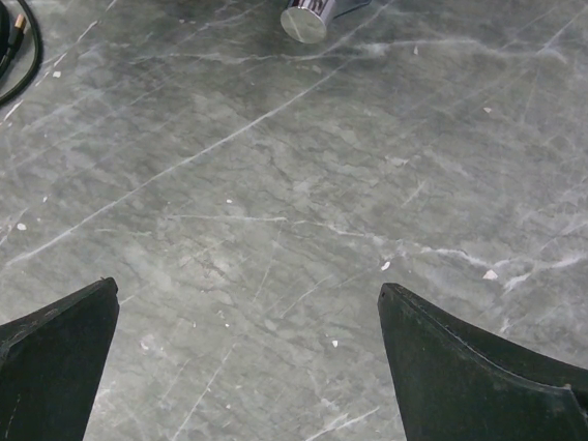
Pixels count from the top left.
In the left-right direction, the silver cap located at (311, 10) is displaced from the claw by 0.037 meters to the right.
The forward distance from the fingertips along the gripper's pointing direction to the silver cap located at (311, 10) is 0.222 meters.
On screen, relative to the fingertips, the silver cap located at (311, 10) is higher.
